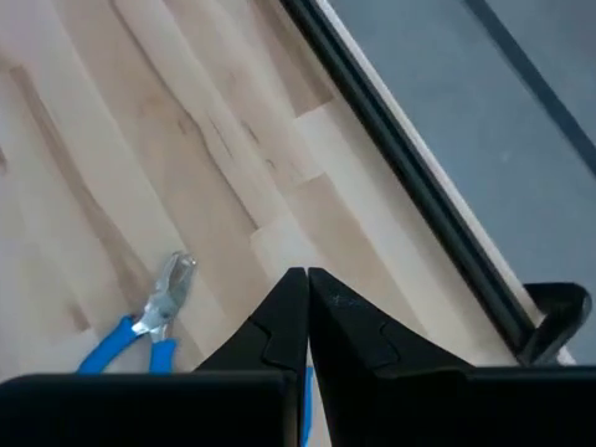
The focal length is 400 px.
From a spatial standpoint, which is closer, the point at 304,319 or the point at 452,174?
the point at 304,319

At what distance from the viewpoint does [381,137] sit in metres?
0.347

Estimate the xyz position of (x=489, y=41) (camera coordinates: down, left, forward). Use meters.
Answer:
(-0.650, -0.684, 1.471)

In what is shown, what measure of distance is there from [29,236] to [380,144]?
293mm

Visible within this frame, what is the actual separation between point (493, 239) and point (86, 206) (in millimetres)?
1263

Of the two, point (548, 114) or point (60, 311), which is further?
point (548, 114)

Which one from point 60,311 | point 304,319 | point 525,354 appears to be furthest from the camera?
point 525,354

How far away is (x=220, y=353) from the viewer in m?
0.063

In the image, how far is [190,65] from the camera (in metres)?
0.346

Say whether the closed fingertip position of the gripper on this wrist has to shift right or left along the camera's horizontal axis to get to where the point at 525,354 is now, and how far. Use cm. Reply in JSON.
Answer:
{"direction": "right", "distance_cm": 16.9}

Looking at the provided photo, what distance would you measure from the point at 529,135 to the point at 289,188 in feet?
4.469

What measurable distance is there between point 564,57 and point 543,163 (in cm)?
44.3

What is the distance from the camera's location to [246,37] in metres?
0.361

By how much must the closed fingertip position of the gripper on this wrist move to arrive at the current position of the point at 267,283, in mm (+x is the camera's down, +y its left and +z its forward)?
(29, 28, 208)

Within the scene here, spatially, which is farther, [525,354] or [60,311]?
[525,354]

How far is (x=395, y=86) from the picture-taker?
4.463 ft

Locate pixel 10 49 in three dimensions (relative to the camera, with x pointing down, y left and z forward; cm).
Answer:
(-14.6, 24.1, 32.1)

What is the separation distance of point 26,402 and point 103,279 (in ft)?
0.962

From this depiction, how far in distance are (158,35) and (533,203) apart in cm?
134.8

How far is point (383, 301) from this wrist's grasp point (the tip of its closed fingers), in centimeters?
23.4

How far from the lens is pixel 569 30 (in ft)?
5.072

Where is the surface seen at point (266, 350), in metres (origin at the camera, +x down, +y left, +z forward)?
(0.020, 0.005, 0.063)

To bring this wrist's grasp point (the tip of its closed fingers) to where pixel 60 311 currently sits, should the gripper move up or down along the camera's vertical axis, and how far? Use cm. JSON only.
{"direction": "down", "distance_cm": 4.7}

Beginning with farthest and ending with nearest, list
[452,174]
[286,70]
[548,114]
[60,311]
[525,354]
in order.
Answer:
[548,114], [452,174], [286,70], [525,354], [60,311]

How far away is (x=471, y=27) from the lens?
4.826 ft

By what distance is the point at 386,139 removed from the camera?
34.5 centimetres

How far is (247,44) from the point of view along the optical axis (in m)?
0.360
